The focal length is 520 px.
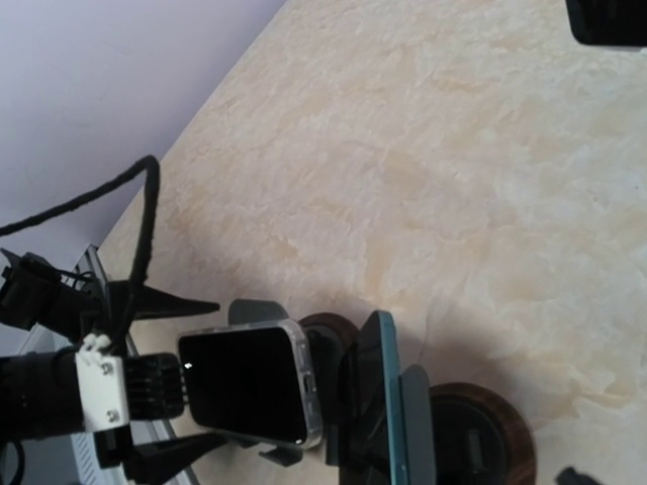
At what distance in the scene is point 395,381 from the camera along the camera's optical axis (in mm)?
235

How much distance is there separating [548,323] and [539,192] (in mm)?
88

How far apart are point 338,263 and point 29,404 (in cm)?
23.6

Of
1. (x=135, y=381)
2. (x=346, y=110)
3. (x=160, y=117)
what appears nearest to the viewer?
(x=135, y=381)

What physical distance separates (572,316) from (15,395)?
324 mm

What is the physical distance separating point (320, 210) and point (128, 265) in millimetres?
348

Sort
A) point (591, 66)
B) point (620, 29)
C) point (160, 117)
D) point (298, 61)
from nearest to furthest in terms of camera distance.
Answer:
point (620, 29) < point (591, 66) < point (298, 61) < point (160, 117)

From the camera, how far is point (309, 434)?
0.274 m

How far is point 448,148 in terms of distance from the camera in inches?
14.86

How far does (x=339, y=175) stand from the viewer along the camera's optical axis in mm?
453

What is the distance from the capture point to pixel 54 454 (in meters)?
0.540

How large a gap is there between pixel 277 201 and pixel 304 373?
0.248 metres

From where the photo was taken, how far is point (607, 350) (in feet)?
0.750

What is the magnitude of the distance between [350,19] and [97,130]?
438mm

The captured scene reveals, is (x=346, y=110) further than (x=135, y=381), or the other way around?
(x=346, y=110)

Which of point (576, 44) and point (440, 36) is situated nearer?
point (576, 44)

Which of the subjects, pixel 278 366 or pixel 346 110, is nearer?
pixel 278 366

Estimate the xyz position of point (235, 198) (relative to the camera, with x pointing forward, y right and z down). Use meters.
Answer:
(0.560, -0.092, -0.049)

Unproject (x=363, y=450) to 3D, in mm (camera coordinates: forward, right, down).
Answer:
(249, 23, 105)

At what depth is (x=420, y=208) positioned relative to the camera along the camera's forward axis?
365 mm

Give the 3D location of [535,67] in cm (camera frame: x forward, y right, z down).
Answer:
(35.8, 16.2, -13.2)

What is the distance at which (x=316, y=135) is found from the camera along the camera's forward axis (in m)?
0.514

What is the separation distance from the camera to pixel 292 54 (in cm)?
67.2
